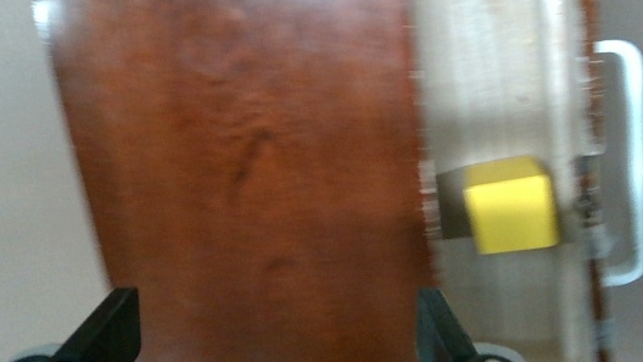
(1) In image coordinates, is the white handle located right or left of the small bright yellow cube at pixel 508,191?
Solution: right
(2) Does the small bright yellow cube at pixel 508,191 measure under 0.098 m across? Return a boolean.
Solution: True
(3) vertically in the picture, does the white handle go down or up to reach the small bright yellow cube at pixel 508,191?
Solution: up
